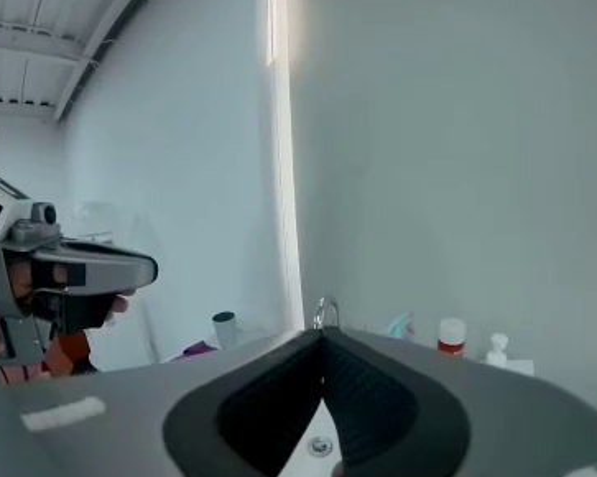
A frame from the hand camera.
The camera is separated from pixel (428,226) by 664 mm.
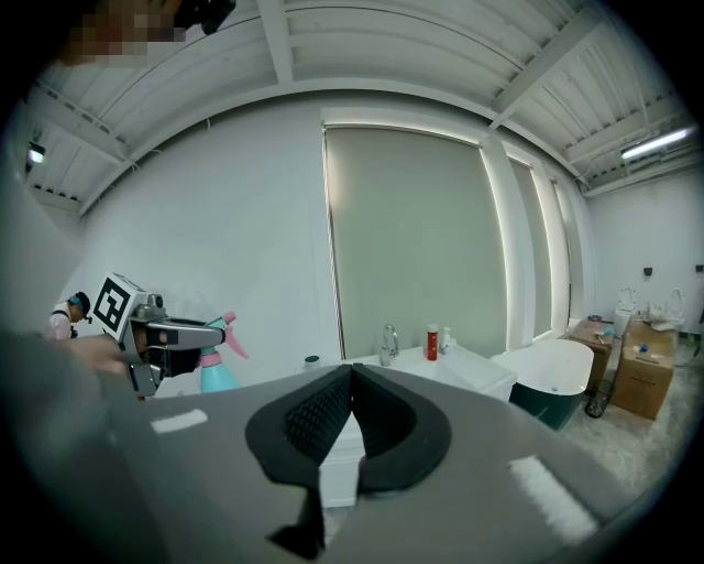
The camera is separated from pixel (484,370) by 642 mm.
